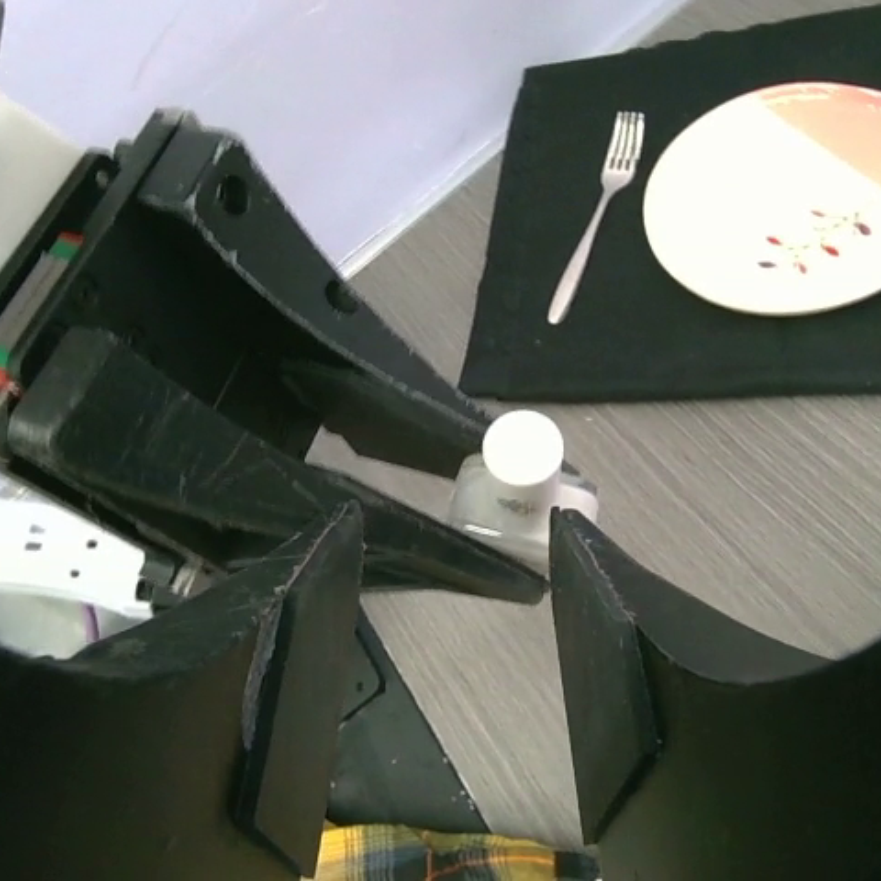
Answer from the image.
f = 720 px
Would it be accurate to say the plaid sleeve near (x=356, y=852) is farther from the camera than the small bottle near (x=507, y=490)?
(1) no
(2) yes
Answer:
2
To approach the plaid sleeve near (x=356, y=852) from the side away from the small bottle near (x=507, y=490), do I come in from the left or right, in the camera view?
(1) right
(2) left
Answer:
2
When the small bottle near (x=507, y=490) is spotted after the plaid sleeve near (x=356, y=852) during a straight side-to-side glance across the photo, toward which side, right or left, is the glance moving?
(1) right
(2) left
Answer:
1
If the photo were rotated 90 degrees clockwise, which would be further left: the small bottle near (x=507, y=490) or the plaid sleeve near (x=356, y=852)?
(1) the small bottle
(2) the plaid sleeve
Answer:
2
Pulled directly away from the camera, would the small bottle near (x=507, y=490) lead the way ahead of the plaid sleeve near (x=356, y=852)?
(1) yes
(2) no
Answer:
2
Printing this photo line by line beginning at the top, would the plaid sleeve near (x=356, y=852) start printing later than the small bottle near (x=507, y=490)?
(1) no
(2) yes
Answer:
2
